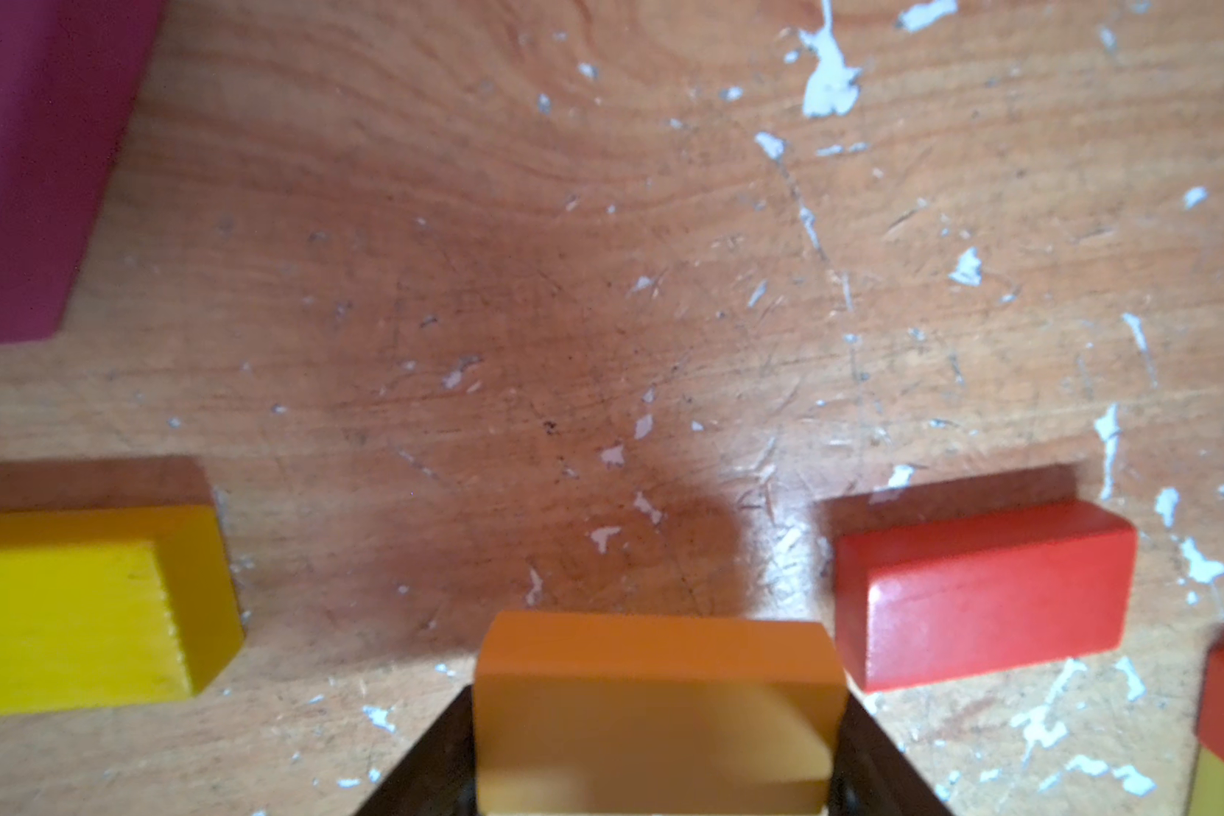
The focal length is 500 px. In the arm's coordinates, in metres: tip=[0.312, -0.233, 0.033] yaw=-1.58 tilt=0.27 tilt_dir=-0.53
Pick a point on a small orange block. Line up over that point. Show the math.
Small orange block: at (653, 711)
Where the gripper would land: (654, 707)
Offset right in the image ≈ -0.002 m
Offset up in the image ≈ 0.011 m
Image right, in the arm's axes = (cos(yaw), sin(yaw)) = (cos(-1.58), sin(-1.58)) = (-0.009, -1.000)
Image up, in the arm's axes = (-sin(yaw), cos(yaw)) = (1.000, -0.009)
Move = offset right * image right + offset up * image up = -0.002 * (-0.009, -1.000) + 0.011 * (1.000, -0.009) = (0.011, 0.002) m
Goal = tip + move = (0.312, -0.233) + (0.011, 0.002) = (0.323, -0.231) m
Length of the move = sqrt(0.011^2 + 0.002^2) = 0.011 m
Lined up before the move (within 0.02 m)? 0.011 < 0.02, so yes
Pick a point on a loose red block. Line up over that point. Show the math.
Loose red block: at (983, 592)
Where the gripper would land: (654, 707)
Offset right in the image ≈ 0.068 m
Offset up in the image ≈ 0.016 m
Image right, in the arm's axes = (cos(yaw), sin(yaw)) = (cos(-1.58), sin(-1.58)) = (-0.009, -1.000)
Image up, in the arm's axes = (-sin(yaw), cos(yaw)) = (1.000, -0.009)
Move = offset right * image right + offset up * image up = 0.068 * (-0.009, -1.000) + 0.016 * (1.000, -0.009) = (0.015, -0.068) m
Goal = tip + move = (0.312, -0.233) + (0.015, -0.068) = (0.327, -0.301) m
Length of the move = sqrt(0.015^2 + (-0.068)^2) = 0.070 m
Lined up before the move (within 0.02 m)? 0.070 >= 0.02, so no
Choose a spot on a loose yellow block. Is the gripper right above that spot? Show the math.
Loose yellow block: at (70, 610)
Where the gripper would land: (654, 707)
Offset right in the image ≈ -0.096 m
Offset up in the image ≈ 0.025 m
Image right, in the arm's axes = (cos(yaw), sin(yaw)) = (cos(-1.58), sin(-1.58)) = (-0.009, -1.000)
Image up, in the arm's axes = (-sin(yaw), cos(yaw)) = (1.000, -0.009)
Move = offset right * image right + offset up * image up = -0.096 * (-0.009, -1.000) + 0.025 * (1.000, -0.009) = (0.026, 0.096) m
Goal = tip + move = (0.312, -0.233) + (0.026, 0.096) = (0.338, -0.137) m
Length of the move = sqrt(0.026^2 + 0.096^2) = 0.099 m
Lined up (within 0.02 m)? 0.099 >= 0.02, so no
